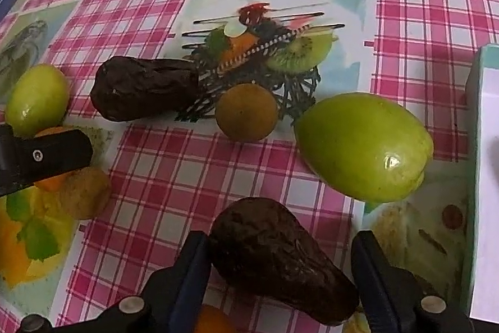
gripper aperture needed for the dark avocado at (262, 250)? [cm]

2.7

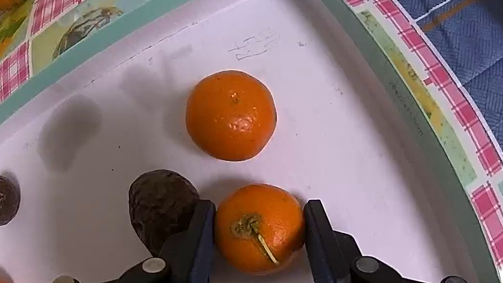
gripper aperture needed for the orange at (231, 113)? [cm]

3.9

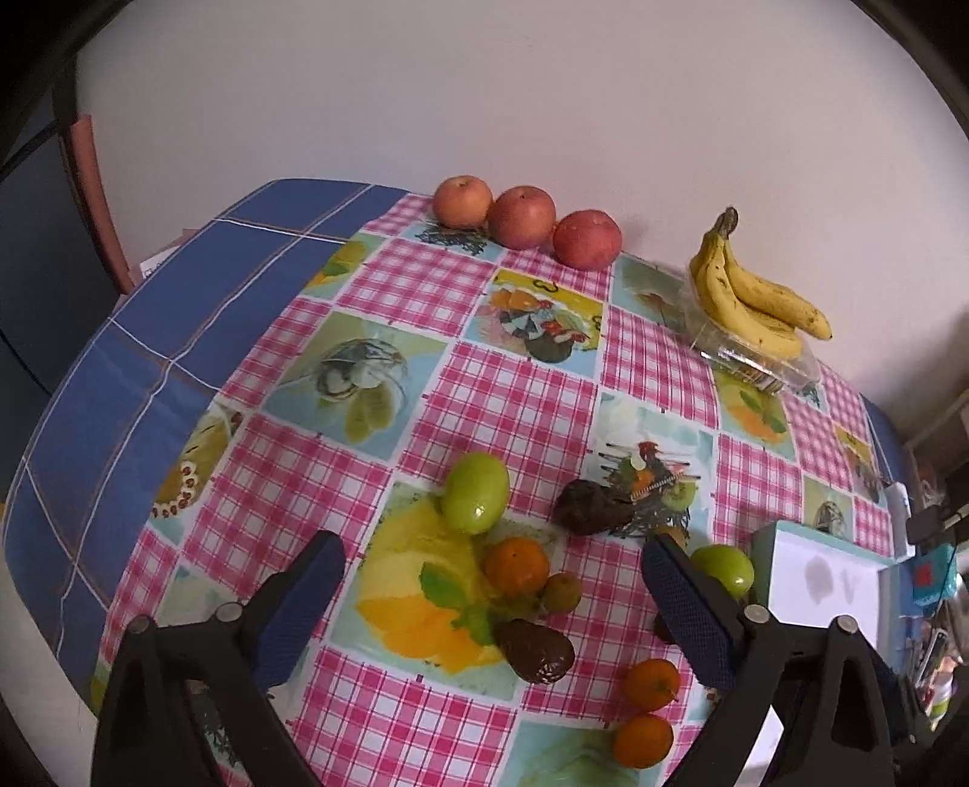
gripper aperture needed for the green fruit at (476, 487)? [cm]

3.8

